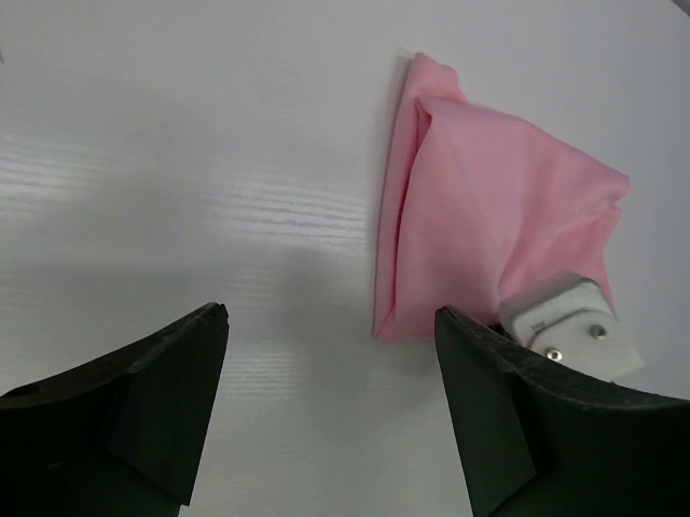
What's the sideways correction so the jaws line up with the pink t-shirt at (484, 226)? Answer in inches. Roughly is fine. 4 in to the right, more or less.
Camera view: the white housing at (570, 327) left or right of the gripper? Right, as far as I can tell.
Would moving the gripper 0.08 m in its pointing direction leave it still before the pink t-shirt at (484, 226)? yes
